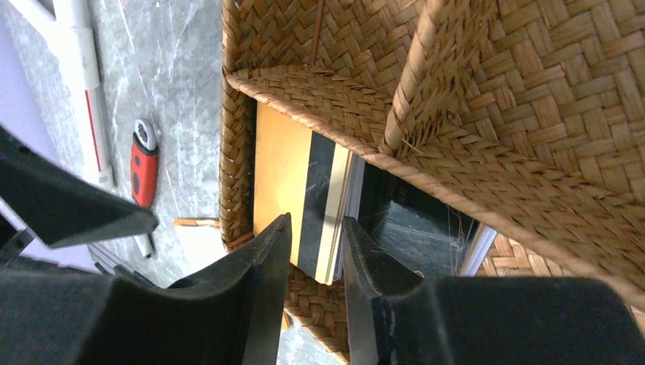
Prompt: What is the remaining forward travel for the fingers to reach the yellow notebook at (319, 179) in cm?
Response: 1.2 cm.

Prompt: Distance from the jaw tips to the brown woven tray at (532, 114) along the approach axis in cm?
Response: 1.8 cm.

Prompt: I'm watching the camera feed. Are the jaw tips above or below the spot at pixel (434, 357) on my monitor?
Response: Above.

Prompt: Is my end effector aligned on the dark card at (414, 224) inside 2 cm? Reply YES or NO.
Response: NO.

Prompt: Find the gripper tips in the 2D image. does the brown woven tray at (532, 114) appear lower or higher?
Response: Higher.

